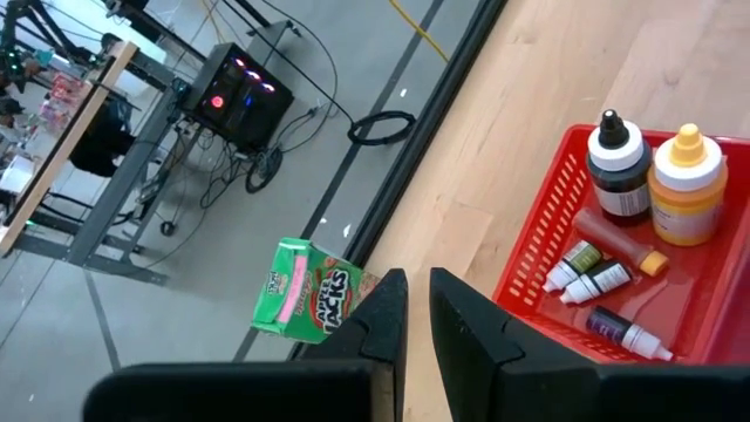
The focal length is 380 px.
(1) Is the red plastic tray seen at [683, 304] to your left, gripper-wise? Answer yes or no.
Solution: No
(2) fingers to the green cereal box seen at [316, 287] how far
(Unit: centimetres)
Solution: 21.2
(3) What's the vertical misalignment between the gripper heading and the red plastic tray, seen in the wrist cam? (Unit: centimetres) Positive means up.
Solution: -8.2
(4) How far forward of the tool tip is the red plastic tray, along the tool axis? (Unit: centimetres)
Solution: 11.3
